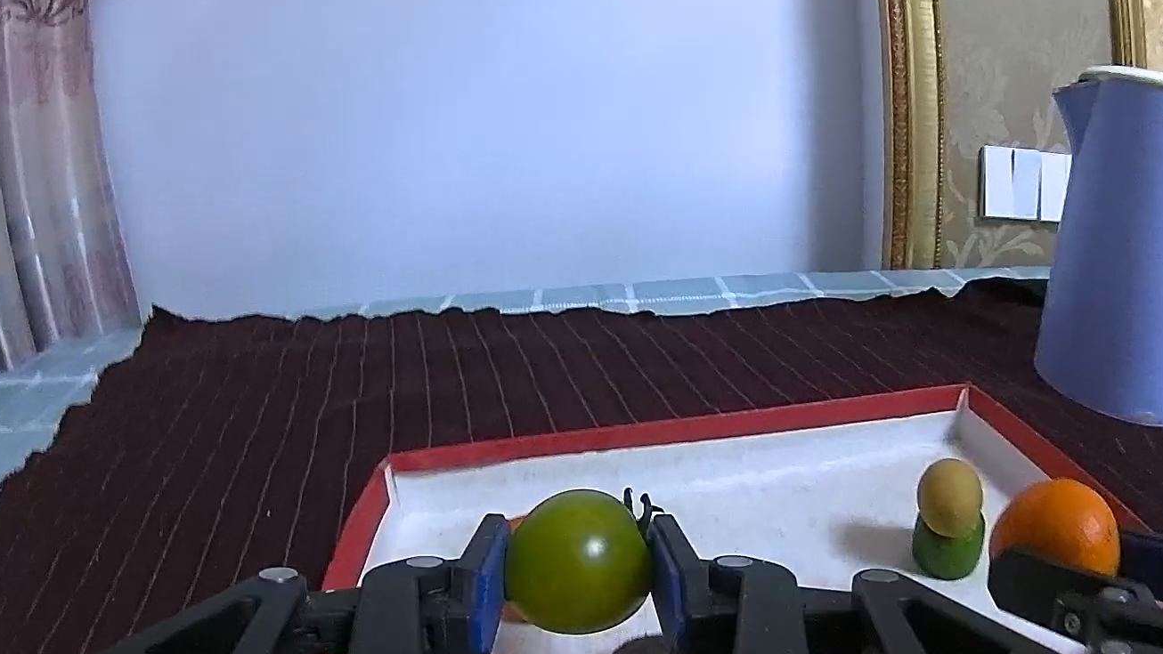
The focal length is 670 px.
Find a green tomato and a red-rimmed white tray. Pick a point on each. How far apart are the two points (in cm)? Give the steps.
Green tomato: pixel (579, 560), depth: about 12.9 cm
Red-rimmed white tray: pixel (675, 433), depth: about 31.8 cm
Difference in the image plane: about 4.7 cm
Depth difference = 31.8 - 12.9 = 18.9 cm
Straight-line distance = sqrt(difference in the image plane^2 + depth difference^2) = sqrt(4.7^2 + 18.9^2) = 19.5 cm
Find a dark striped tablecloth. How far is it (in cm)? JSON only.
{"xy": [248, 420], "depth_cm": 42.6}
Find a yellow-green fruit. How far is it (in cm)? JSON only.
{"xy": [951, 487], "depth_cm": 22.3}
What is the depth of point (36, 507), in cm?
32.0
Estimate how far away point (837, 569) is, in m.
0.257
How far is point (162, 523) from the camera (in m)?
0.312
